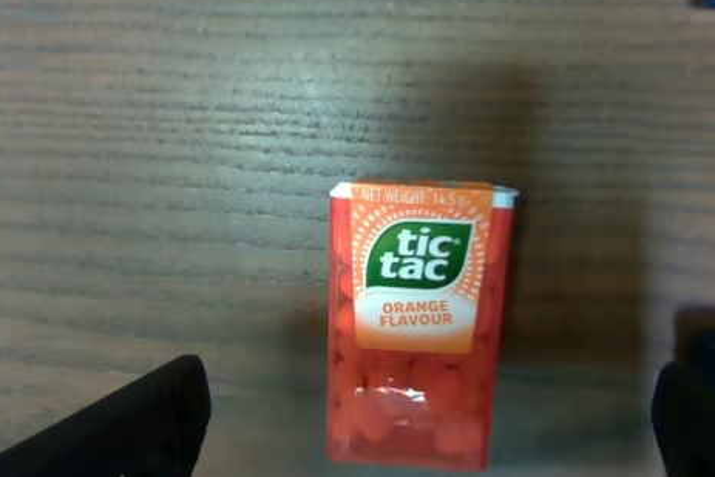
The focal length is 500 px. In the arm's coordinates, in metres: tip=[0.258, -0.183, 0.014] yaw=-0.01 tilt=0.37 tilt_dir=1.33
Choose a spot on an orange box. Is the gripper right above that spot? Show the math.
Orange box: at (422, 230)
Going straight down, the gripper lands at: (420, 378)
Gap right in the image ≈ 0.001 m
Gap up in the image ≈ 0.031 m
Image right, in the arm's axes = (cos(yaw), sin(yaw)) = (cos(-0.01), sin(-0.01)) = (1.000, -0.010)
Image up, in the arm's axes = (-sin(yaw), cos(yaw)) = (0.010, 1.000)
Move = gap right × image right + gap up × image up = 0.001 × (1.000, -0.010) + 0.031 × (0.010, 1.000) = (0.001, 0.031) m
New position = tip + move = (0.258, -0.183) + (0.001, 0.031) = (0.259, -0.152) m
Distance to move = √(0.001² + 0.031²) = 0.031 m
Lined up (within 0.02 m)? 0.031 ≥ 0.02, so no
